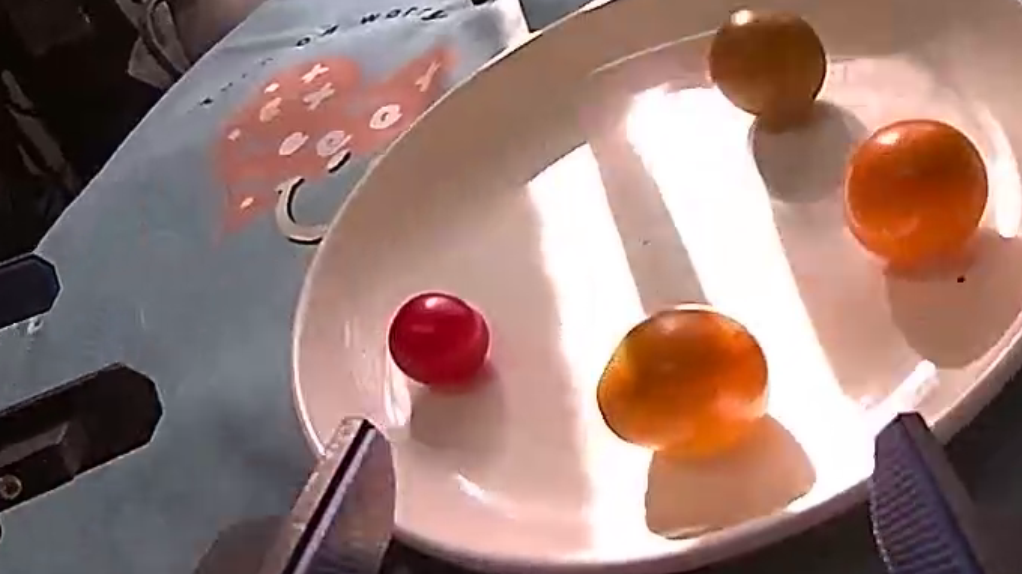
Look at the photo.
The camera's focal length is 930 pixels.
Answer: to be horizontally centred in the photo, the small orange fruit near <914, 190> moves left.
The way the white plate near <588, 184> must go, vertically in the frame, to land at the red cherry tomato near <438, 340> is down.
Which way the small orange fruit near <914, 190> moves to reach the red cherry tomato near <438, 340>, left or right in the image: left.
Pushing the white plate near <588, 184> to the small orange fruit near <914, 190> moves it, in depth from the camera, closer
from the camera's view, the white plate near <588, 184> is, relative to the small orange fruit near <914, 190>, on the left.
